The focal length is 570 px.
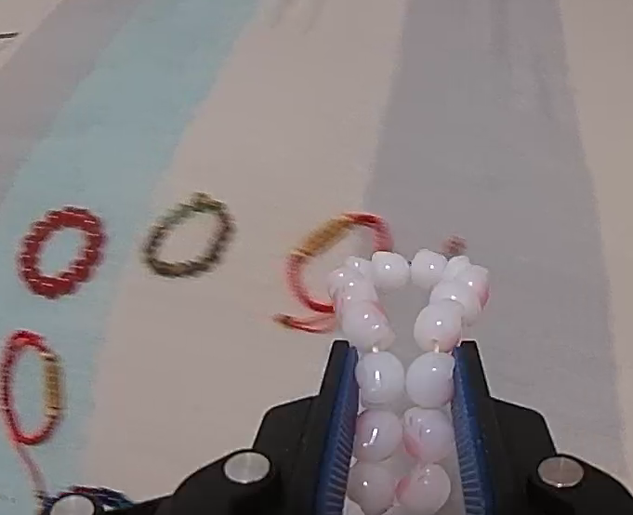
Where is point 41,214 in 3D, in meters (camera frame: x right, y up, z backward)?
(-0.216, 0.030, -0.410)

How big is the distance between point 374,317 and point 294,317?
0.680ft

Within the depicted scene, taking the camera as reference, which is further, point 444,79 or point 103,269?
point 444,79

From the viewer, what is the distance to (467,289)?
0.127m

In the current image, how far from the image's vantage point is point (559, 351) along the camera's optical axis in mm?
290

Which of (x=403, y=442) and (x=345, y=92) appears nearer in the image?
(x=403, y=442)

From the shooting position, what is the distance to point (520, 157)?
0.367 metres

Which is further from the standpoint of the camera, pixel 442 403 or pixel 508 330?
pixel 508 330

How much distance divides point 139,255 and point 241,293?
0.082 metres

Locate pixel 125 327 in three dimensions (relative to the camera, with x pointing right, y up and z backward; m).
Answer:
(-0.121, -0.044, -0.344)

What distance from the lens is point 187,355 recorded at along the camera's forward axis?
0.327m

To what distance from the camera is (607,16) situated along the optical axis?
0.454 m

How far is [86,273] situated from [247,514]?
1.083 feet

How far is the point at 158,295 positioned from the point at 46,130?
0.234 m

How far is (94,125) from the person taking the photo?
0.461 meters

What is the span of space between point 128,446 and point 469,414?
0.858 feet

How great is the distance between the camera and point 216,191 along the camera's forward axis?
15.44 inches

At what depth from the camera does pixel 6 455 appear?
1.018 feet

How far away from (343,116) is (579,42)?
0.222 metres

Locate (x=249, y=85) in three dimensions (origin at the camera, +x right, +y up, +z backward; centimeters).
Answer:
(-5.8, 13.9, -45.6)

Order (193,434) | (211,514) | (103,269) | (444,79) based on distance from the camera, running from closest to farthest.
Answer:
1. (211,514)
2. (193,434)
3. (103,269)
4. (444,79)

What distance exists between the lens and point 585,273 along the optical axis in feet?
1.022

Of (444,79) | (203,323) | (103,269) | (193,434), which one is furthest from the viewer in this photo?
(444,79)
